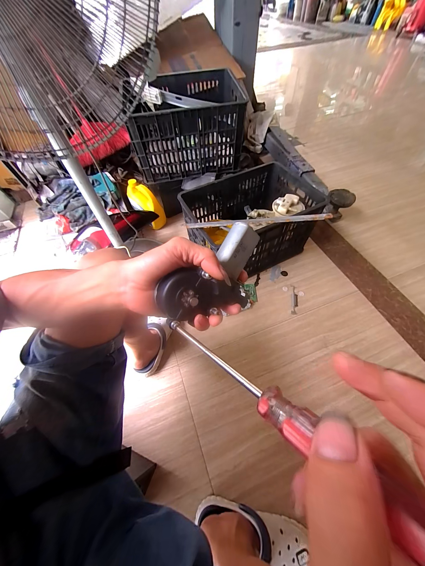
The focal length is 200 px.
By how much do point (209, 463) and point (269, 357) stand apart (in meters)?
0.352

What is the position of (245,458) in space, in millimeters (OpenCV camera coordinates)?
(96, 510, 577)

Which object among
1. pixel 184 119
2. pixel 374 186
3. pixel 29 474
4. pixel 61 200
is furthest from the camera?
pixel 374 186

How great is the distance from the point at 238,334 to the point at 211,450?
354 mm

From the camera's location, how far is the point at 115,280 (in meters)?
0.218

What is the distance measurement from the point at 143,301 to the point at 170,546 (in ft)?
1.214

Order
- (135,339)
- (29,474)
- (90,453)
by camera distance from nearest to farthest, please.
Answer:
(29,474) < (90,453) < (135,339)

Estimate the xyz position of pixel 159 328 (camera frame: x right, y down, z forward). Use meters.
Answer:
(-0.187, 0.162, 0.699)

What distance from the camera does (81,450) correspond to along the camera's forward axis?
0.348m

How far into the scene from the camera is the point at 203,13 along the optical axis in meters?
1.138

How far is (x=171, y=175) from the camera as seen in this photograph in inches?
36.89

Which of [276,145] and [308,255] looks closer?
[308,255]

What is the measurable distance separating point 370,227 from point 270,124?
98.5 cm

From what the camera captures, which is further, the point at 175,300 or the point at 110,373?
the point at 110,373

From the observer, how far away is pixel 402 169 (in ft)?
4.303

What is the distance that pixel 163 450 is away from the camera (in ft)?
1.952

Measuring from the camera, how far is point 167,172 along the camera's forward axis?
3.033 ft

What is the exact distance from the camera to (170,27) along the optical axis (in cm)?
101.2

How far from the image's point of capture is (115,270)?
0.716 ft

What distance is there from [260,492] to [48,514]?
519mm

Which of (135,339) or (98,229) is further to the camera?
(98,229)

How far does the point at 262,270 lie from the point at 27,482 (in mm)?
862

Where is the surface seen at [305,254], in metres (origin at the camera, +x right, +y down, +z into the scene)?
(0.438, -0.134, 0.938)
